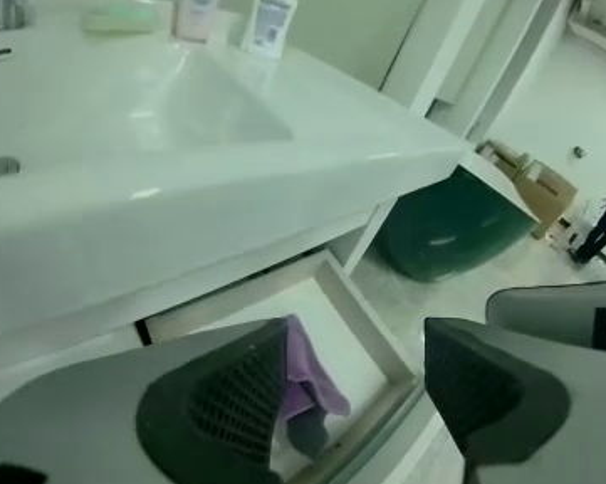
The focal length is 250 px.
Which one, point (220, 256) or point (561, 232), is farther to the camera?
point (561, 232)

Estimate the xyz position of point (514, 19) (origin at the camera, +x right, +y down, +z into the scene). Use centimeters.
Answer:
(150.4, -161.0, 99.7)

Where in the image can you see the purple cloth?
(313, 377)

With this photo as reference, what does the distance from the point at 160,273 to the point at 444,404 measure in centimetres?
11.8

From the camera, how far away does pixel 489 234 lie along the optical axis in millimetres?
728

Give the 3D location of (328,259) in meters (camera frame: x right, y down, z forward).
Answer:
(0.037, 0.027, 0.381)

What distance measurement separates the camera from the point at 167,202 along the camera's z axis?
8.2 centimetres

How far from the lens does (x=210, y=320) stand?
316mm

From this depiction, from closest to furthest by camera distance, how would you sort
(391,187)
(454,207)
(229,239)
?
(229,239)
(391,187)
(454,207)

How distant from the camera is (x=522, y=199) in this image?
6.284 feet

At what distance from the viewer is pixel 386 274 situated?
1.179m

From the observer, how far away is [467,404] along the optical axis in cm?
6.2

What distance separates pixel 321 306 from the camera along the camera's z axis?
1.301 ft

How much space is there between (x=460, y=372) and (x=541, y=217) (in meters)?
2.902

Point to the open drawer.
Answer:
[376,323]

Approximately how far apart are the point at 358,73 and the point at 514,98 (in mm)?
2499

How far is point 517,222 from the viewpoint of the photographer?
0.616 meters

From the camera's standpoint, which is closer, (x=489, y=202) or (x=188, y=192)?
(x=188, y=192)

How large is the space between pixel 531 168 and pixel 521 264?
111.8 cm
